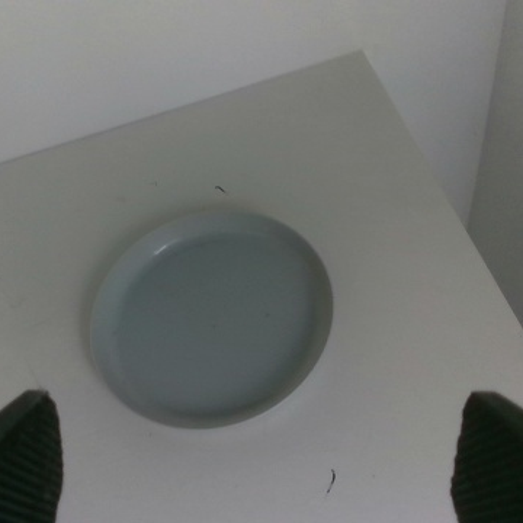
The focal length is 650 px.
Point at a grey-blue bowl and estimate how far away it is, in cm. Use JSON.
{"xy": [212, 315], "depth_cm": 50.1}
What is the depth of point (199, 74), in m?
0.611
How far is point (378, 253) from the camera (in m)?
0.502
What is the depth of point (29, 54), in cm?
55.3
